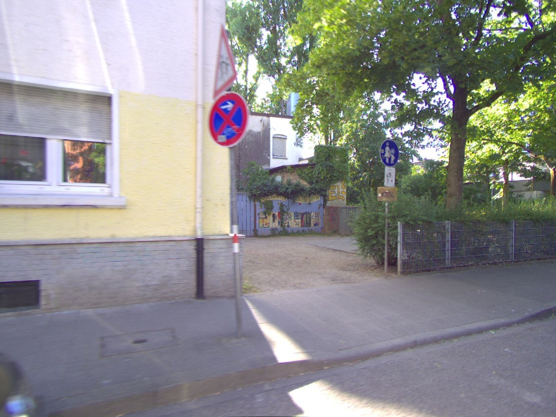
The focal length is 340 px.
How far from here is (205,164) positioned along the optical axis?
18.4 feet

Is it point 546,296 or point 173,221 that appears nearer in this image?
point 173,221

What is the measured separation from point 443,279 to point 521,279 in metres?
1.79

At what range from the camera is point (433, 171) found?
100ft

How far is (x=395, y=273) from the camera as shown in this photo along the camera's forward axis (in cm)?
736

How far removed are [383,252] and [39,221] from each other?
6.50 meters

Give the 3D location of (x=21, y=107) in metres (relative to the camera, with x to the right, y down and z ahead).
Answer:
(-3.51, -1.33, 4.60)

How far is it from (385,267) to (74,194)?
254 inches

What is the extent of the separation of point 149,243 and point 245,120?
2.49 m

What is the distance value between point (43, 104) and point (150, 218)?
209 centimetres

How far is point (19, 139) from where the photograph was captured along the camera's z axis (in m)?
5.04

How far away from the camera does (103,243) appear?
4.76m

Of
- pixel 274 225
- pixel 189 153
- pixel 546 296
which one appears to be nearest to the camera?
pixel 189 153

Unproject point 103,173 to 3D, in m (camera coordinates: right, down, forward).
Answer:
(-2.64, -0.51, 5.11)

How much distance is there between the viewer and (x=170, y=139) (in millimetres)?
5346

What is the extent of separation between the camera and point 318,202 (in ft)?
63.2

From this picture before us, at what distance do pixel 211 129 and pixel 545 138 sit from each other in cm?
2018

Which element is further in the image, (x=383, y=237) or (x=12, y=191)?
(x=383, y=237)

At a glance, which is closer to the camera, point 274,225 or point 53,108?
point 53,108

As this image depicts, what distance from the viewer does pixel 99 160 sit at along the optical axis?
541cm

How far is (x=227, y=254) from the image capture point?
561 cm

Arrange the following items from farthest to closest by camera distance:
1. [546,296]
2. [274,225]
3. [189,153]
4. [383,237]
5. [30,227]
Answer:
[274,225] → [383,237] → [546,296] → [189,153] → [30,227]

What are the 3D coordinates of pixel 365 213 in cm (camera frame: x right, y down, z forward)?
(209, 11, 827)
